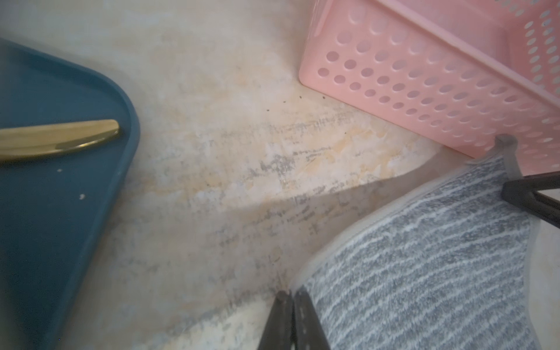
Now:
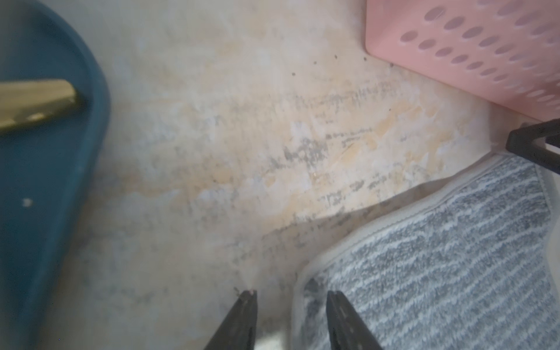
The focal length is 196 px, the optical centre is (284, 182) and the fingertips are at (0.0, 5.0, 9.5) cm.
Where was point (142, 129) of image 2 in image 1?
[158, 149]
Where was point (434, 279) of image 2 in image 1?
[393, 272]
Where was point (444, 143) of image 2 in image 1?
[394, 157]
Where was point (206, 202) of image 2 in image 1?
[201, 200]
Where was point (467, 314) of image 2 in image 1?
[424, 301]
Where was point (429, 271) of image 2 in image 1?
[390, 266]
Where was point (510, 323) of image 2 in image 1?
[469, 312]
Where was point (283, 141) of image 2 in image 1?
[259, 157]
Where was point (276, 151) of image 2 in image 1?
[254, 164]
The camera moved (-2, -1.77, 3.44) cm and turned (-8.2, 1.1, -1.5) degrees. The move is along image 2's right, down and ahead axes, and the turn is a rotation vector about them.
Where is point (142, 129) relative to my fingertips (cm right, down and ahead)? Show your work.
In image 1: (158, 149)
Lens distortion: small
With the camera's turn undone = (158, 149) rotated by (8.2, -1.1, 1.5) degrees = (149, 115)
Parallax in y = 115 - 129 = -14 px
Pixels from centre = 115 - 182 = -67 px
Depth = (focal length · move down - pixels from centre · move ahead) / parallax = (196 · (-1.77) - (-67) · 3.44) / (-14) = (-346.92 - (-230.48)) / (-14) = -116.44 / (-14) = 8.3 cm
Right of the camera ≈ -6.1 cm
Down from the camera ≈ -2.1 cm
Offset = (right, down, depth) - fingertips = (-6.1, -2.1, 8.3) - (0.0, 5.0, 9.5) = (-6.1, -7.1, -1.2) cm
Between the fingers? no
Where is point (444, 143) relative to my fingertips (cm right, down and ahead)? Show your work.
In image 1: (394, 157)
Lens distortion: small
With the camera's turn undone = (394, 157) rotated by (8.2, -1.1, 1.5) degrees = (393, 131)
Parallax in x = 393 - 444 = -51 px
Pixels from centre = 393 - 284 = 109 px
Depth = (focal length · move right - pixels from centre · move ahead) / parallax = (196 · (-2) - 109 · 3.44) / (-51) = (-392 - 374.96) / (-51) = -766.96 / (-51) = 15.0 cm
Right of the camera ≈ 12.2 cm
Down from the camera ≈ -2.8 cm
Offset = (right, down, depth) - fingertips = (12.2, -2.8, 15.0) - (0.0, 5.0, 9.5) = (12.2, -7.8, 5.5) cm
Between the fingers? no
